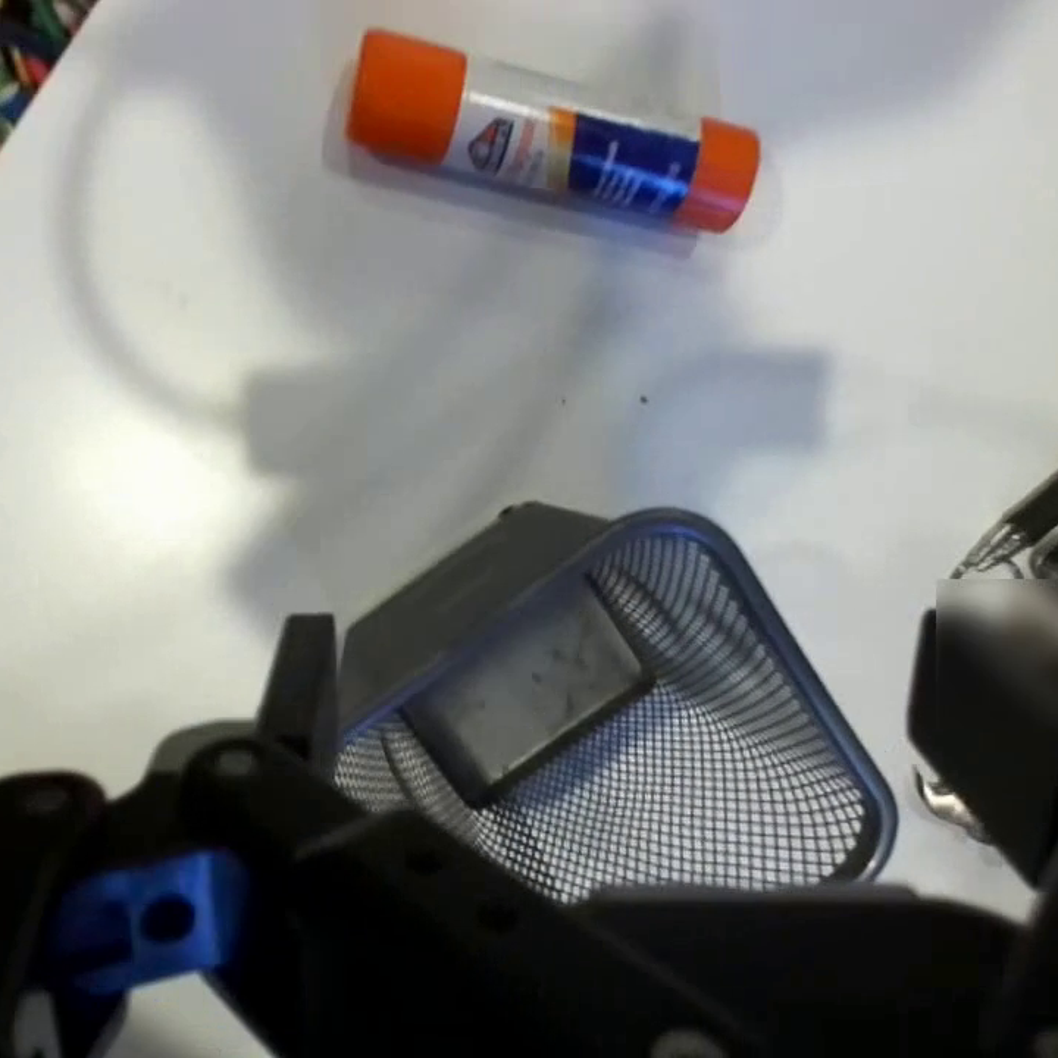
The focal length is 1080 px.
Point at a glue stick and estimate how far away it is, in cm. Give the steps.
Location: (482, 119)
Edge pixels: (355, 84), (749, 190)
Size in pixels = √((749 - 355)² + (190 - 84)²) = 408 px
True size ≈ 10.4 cm
Distance from the camera = focal length · true size / size in pixels = 1080 · 10.4 / 408 = 27.5 cm
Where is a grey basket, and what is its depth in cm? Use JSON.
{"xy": [632, 754], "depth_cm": 31.8}
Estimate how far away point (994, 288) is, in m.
0.320
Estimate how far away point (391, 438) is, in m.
0.306
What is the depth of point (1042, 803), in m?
0.127
